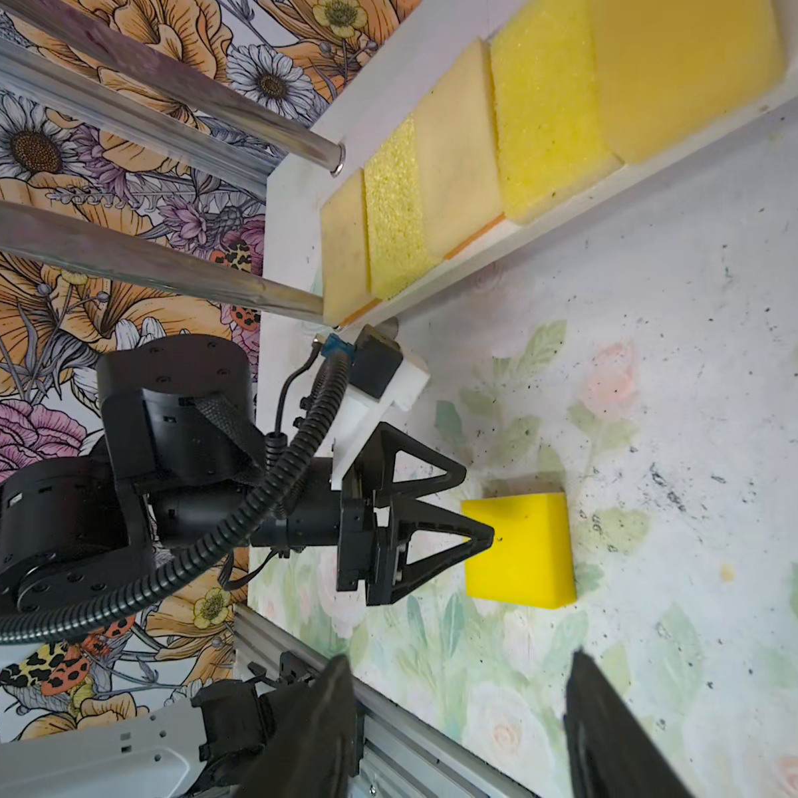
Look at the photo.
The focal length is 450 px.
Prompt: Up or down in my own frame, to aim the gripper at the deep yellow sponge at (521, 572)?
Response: Down

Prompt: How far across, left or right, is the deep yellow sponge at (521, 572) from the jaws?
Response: Right by 4.2 cm

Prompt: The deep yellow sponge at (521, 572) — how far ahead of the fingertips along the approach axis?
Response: 17.4 cm

